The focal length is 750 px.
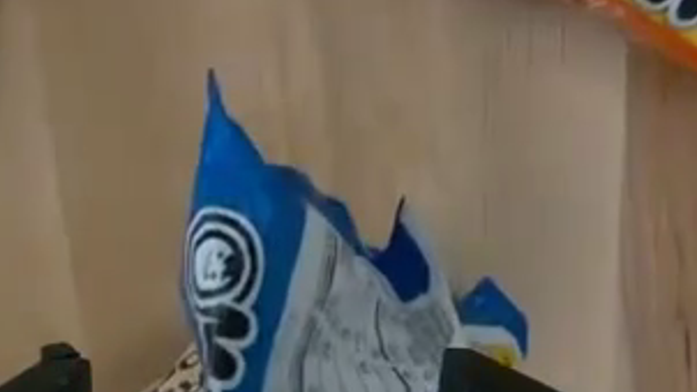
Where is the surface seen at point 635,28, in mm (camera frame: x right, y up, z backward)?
(57, 34, -169)

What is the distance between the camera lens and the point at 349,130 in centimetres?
17.6

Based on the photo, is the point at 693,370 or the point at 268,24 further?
the point at 693,370

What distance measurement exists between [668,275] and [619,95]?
4.9 centimetres

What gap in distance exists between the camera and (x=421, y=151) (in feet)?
0.596

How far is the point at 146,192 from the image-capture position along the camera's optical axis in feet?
0.543

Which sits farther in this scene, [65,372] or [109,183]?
[109,183]

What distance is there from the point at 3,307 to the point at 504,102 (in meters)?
0.126

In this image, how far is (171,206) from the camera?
0.168 metres

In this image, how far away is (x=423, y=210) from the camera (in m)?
0.185

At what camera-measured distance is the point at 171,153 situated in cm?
16.5

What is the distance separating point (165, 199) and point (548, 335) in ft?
0.341

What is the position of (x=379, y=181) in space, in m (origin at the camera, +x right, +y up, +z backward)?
(0.006, 0.003, -0.180)

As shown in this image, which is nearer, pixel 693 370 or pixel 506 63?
pixel 506 63

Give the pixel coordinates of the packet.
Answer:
(273, 386)

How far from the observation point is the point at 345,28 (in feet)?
0.561

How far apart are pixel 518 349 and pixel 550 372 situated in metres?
0.014

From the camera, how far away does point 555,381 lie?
0.672 ft
